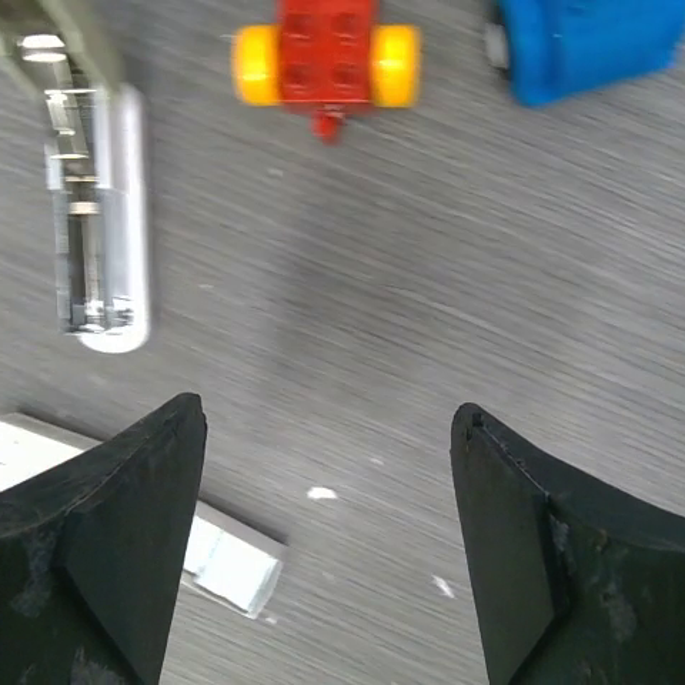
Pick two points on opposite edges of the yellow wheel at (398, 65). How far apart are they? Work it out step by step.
True size ≈ 1.6 cm
Edges: (371, 65), (418, 65)
Size in the image = 418 − 371 = 47 px
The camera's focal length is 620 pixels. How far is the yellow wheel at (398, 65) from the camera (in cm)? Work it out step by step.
Depth = focal length × true size / size in the image = 620 × 1.6 / 47 = 21.1 cm
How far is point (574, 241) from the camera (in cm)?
23.3
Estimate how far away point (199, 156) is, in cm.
24.3
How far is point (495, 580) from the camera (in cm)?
10.7
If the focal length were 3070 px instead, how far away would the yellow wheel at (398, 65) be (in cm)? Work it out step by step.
Depth = focal length × true size / size in the image = 3070 × 1.6 / 47 = 104.5 cm
